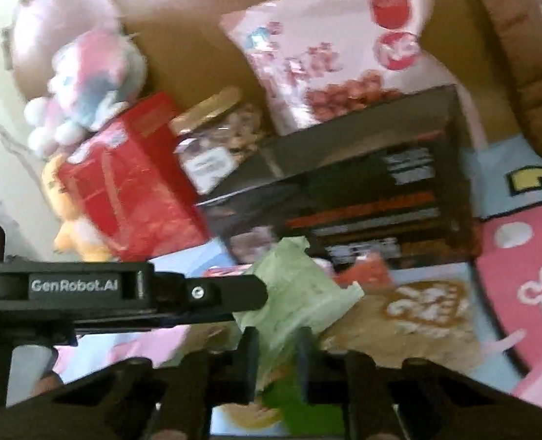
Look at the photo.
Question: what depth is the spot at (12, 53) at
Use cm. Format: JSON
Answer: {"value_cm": 55.9}

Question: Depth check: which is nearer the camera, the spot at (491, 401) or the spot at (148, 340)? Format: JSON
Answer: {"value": "spot at (491, 401)"}

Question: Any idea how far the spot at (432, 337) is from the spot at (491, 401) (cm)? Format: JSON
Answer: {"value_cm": 9.3}

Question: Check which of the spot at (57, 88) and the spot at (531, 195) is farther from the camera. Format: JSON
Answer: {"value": "spot at (57, 88)"}

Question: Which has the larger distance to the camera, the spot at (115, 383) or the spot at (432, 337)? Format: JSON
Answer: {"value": "spot at (432, 337)"}

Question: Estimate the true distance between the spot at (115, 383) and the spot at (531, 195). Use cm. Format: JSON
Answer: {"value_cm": 26.6}

